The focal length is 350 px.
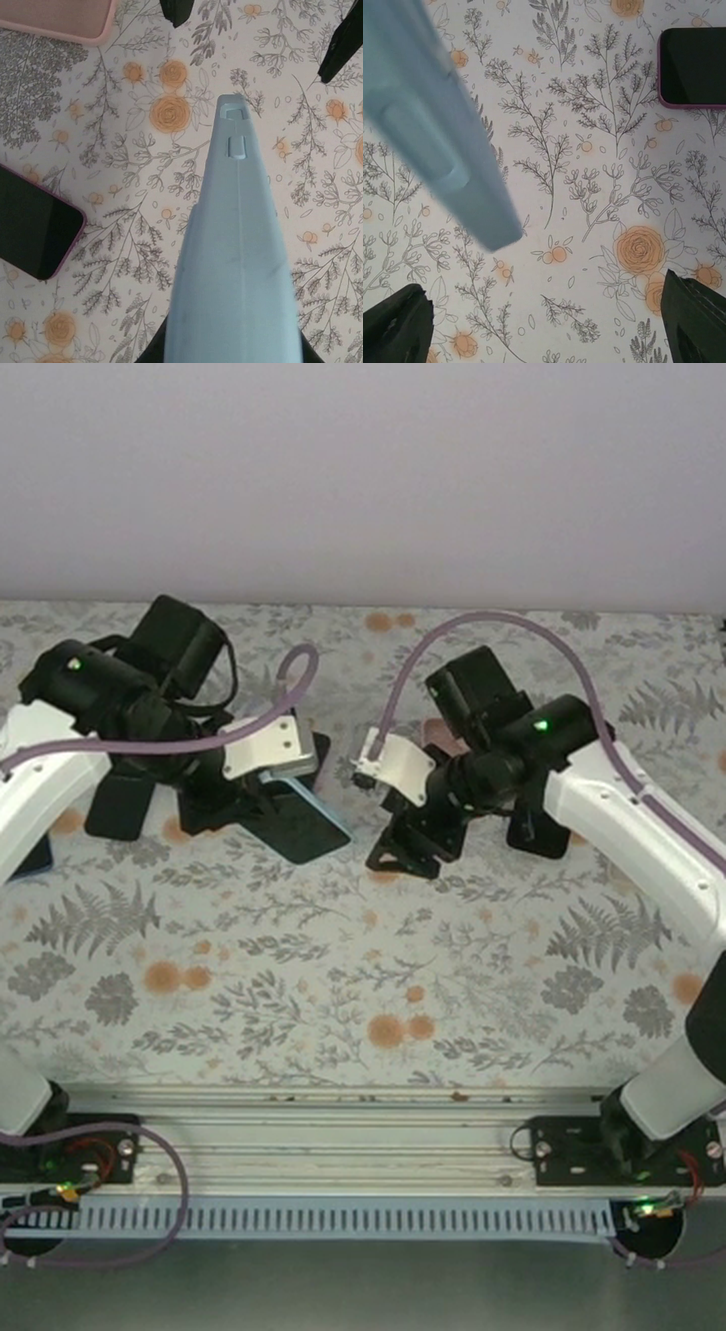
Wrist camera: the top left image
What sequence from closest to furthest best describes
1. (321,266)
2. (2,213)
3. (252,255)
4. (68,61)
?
(252,255) → (321,266) → (2,213) → (68,61)

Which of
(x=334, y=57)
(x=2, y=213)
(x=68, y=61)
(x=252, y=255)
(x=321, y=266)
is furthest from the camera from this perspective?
(x=68, y=61)

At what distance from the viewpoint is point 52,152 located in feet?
1.14

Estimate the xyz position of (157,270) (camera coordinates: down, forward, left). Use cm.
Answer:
(8.1, 32.7, 2.1)

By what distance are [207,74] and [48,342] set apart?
0.29 meters

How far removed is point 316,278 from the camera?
0.31 m

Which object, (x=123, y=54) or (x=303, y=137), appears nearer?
(x=303, y=137)

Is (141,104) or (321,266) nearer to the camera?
(321,266)

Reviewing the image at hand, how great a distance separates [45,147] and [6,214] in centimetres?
7.0

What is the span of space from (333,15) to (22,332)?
42.4 cm

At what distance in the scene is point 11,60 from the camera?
1.191ft

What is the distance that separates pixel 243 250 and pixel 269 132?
288 millimetres

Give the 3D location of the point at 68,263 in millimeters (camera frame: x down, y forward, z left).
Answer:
(74, 334, 101)

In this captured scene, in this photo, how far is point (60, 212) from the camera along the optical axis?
13.10 inches

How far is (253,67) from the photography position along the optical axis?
34.3 cm

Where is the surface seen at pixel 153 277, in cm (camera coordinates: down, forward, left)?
(8.7, 32.6, 2.4)

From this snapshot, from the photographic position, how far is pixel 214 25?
35.1 cm

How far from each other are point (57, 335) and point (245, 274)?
1.042 feet

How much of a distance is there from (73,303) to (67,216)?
78mm

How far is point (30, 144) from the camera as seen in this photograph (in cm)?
35.1

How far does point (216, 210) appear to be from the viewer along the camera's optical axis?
6.9 cm

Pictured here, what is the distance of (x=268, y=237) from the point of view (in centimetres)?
6.3

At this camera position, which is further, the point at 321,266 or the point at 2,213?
the point at 2,213
